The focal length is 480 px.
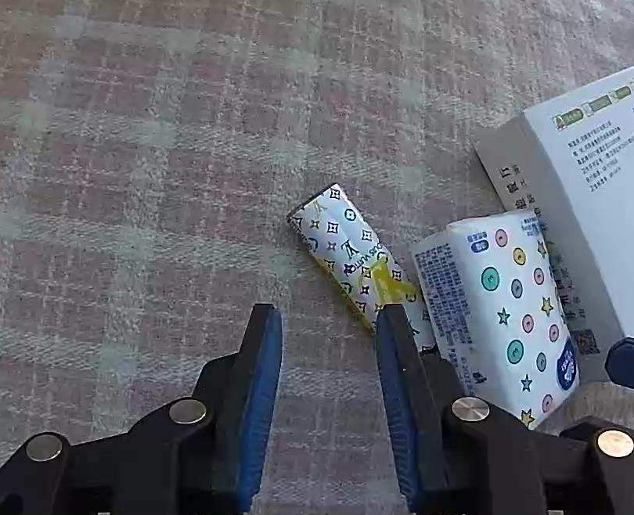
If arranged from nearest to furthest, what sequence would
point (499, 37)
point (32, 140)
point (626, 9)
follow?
1. point (32, 140)
2. point (499, 37)
3. point (626, 9)

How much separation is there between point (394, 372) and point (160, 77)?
135 mm

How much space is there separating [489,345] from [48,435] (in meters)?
0.123

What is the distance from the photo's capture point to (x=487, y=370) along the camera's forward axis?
144 millimetres

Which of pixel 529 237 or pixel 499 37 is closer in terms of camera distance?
pixel 529 237

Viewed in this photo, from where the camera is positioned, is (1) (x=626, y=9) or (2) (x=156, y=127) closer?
(2) (x=156, y=127)

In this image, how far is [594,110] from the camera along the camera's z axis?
176 millimetres

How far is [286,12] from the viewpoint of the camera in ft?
0.602

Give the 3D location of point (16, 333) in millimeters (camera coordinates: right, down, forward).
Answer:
(-99, 29, 137)

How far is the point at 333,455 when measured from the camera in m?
0.161

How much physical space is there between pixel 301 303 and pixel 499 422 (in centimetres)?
9.8

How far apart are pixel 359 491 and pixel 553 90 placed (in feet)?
0.697

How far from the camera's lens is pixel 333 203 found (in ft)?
0.540

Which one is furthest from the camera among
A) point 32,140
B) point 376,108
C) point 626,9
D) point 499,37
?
point 626,9

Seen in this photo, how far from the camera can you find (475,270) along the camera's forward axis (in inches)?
5.72

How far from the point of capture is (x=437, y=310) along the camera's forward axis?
0.517 feet

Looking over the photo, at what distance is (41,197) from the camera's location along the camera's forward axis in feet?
0.478

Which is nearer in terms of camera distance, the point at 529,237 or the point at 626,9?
the point at 529,237

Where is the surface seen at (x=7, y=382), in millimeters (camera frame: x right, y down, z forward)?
(-102, 45, 133)

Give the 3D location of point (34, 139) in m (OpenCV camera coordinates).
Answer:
(-0.102, -0.039, 0.147)

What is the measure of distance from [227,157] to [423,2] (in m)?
0.127

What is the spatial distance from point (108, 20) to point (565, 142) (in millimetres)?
188

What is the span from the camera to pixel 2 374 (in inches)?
5.24
